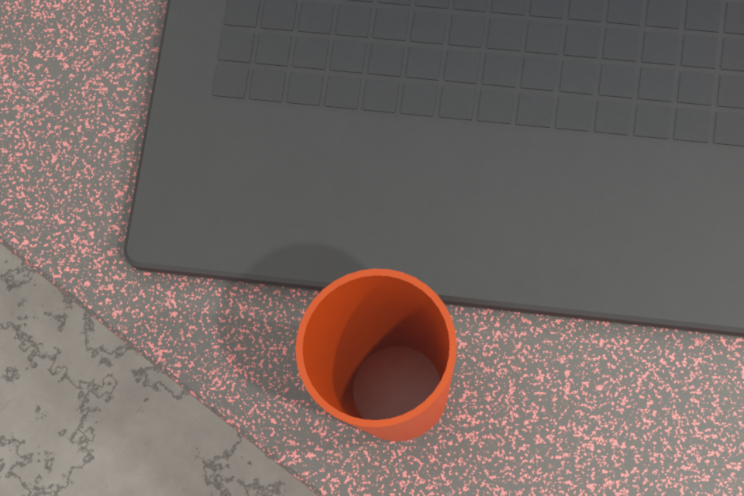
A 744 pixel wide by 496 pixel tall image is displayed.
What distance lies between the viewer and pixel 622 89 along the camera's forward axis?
2.908 ft

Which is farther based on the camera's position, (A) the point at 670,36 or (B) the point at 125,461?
(B) the point at 125,461

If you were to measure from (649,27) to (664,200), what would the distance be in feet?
0.29

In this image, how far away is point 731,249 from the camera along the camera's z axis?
2.823 ft

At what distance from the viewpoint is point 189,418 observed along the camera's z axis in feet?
5.30

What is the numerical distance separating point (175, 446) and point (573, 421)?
0.80 metres

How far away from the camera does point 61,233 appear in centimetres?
91.2

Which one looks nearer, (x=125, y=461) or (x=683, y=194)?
(x=683, y=194)

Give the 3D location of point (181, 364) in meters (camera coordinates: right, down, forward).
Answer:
(-0.092, 0.057, 0.887)

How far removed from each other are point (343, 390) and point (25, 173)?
205 mm

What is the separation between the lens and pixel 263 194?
2.930 ft

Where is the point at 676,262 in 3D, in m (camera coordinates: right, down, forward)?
(0.144, 0.007, 0.862)

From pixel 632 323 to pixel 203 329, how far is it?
207mm

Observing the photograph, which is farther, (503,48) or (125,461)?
(125,461)

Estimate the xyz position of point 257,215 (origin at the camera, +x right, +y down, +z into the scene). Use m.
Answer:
(-0.056, -0.016, 0.890)

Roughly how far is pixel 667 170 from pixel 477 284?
0.348 ft

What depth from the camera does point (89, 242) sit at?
90.9 centimetres

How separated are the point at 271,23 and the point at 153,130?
80mm

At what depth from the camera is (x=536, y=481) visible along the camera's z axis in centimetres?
85.4

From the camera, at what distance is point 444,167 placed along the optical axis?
0.89 metres

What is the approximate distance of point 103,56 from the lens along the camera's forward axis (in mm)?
935
